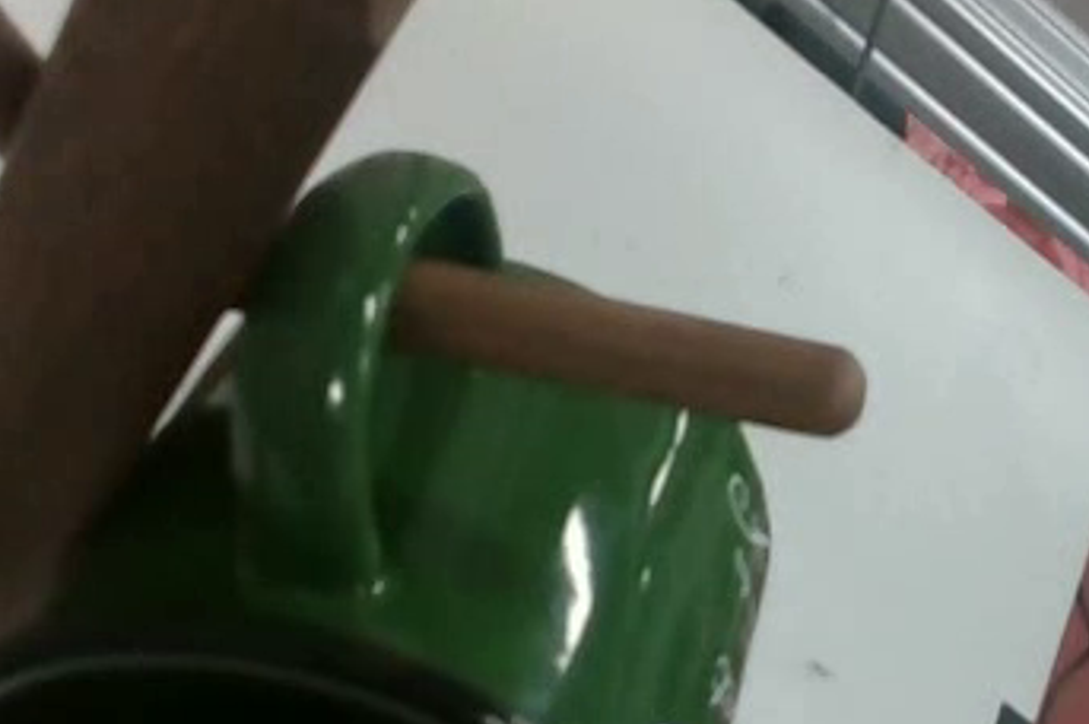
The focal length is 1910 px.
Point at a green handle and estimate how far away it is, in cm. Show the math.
Position in the image: (398, 207)
Endpoints: (267, 578), (417, 157)
Size in the image = sqrt((417 - 267)^2 + (578 - 157)^2) = 447 px
Actual size: about 4.7 cm
Distance from the camera = focal length * actual size / size in the image = 1910 * 4.7 / 447 = 20.1 cm
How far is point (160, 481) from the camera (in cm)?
20.5
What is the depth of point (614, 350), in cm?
18.3
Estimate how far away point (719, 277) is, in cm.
64.3
